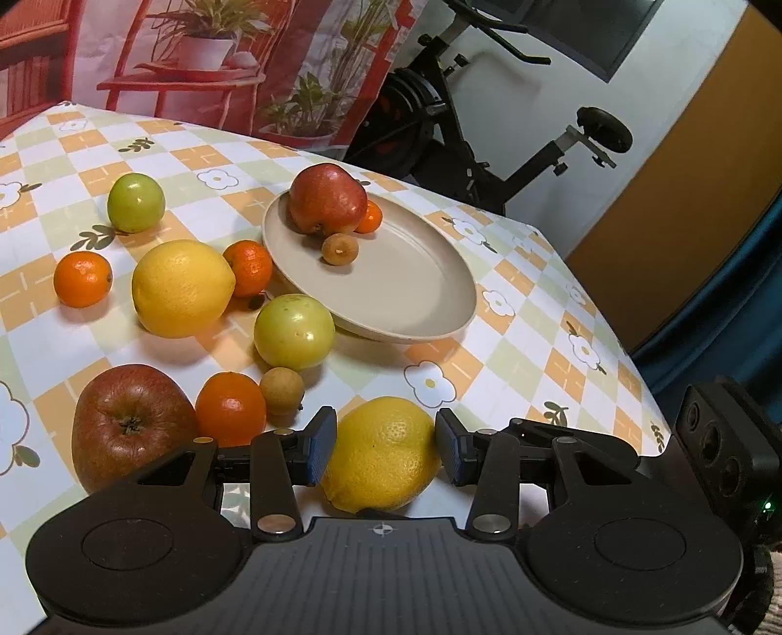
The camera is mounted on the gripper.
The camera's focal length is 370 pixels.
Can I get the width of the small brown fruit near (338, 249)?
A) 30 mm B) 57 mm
A)

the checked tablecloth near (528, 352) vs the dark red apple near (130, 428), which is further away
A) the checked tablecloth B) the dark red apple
A)

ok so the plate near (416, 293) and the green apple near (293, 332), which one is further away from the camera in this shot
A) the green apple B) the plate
B)

